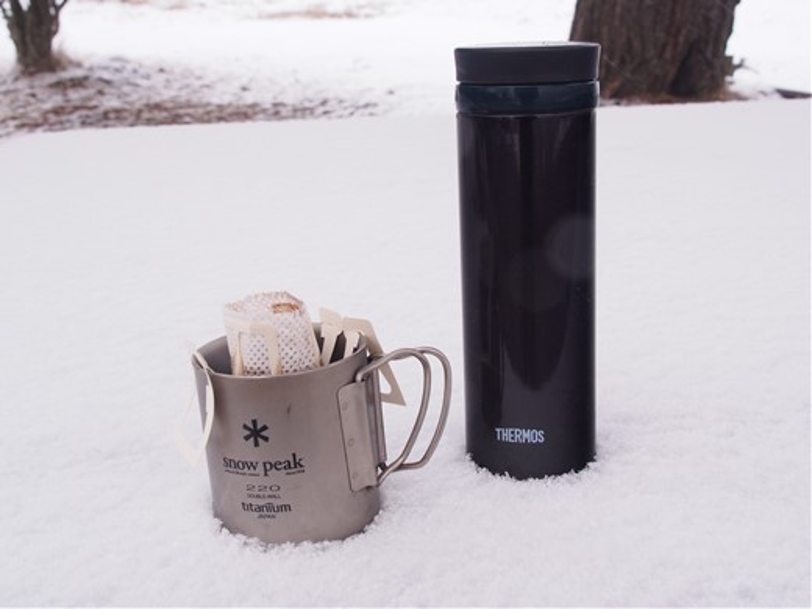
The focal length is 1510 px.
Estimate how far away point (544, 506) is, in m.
0.657
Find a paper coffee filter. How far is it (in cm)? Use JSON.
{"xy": [270, 334], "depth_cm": 61.3}
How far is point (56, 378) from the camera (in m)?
0.832
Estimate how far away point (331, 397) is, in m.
0.614
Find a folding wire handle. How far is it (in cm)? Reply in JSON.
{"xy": [423, 405], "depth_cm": 64.0}
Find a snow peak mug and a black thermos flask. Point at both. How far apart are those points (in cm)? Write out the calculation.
Snow peak mug: at (302, 444), depth ≈ 61.3 cm
Black thermos flask: at (527, 255), depth ≈ 64.9 cm
Gap across the image ≈ 12.3 cm
Depth gap = 64.9 - 61.3 = 3.6 cm
Straight-line distance = √(gap across the image² + depth gap²) = √(12.3² + 3.6²) = 12.8 cm
